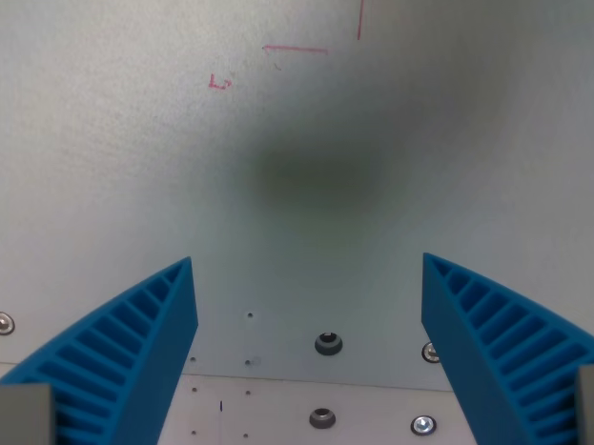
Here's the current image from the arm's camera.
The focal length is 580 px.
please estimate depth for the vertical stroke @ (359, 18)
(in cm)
30.3 centimeters.
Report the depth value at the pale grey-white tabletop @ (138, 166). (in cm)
33.2 centimeters, roughly.
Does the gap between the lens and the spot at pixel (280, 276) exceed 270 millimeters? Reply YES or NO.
YES.
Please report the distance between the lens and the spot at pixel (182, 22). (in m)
I'd say 0.303 meters.
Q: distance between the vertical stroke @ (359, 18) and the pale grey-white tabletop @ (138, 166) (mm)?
Somewhere around 146 millimeters.
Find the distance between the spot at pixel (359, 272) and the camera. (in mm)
358 millimeters from the camera.
